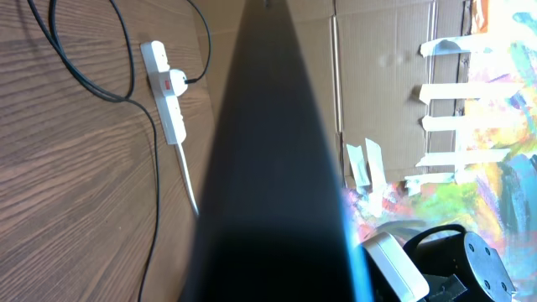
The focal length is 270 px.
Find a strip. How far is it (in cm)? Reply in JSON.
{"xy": [463, 91], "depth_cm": 93.0}
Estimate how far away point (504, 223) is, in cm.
109.7
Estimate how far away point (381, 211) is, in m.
1.104
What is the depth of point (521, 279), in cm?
118.6
